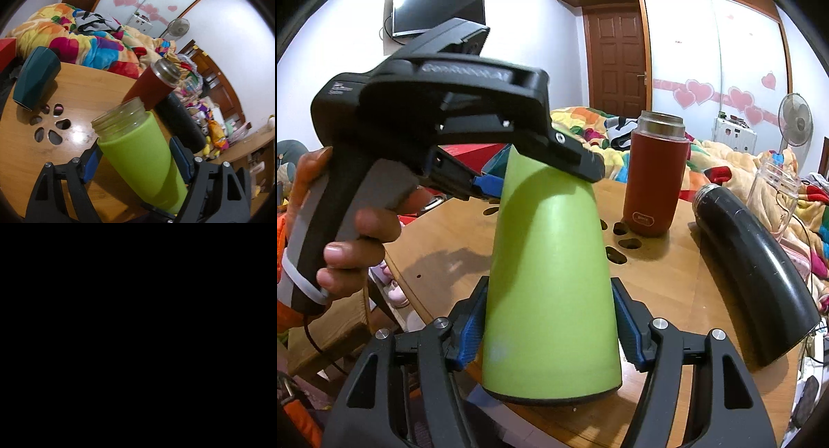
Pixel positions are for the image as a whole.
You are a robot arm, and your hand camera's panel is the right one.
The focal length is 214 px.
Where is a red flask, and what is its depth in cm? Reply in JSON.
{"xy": [654, 176], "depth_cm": 17.5}
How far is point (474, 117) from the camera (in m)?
0.077
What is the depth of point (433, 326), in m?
0.071
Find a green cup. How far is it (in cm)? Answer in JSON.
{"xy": [553, 274], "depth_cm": 8.5}
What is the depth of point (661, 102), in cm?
156.3
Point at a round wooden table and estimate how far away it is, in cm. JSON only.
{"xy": [667, 285], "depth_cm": 15.9}
